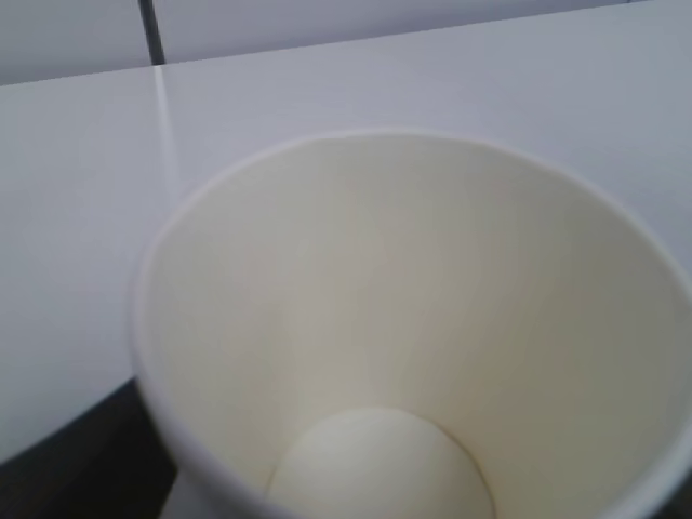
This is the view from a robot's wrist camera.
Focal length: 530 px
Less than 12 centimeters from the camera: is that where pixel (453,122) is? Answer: No
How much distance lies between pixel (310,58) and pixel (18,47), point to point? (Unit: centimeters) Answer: 16.9 centimeters
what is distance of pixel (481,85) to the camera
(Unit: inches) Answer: 12.2 inches
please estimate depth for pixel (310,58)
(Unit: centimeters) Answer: 33.8 centimeters
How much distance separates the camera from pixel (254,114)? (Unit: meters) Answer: 0.278 meters
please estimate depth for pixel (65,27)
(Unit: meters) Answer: 0.312 meters
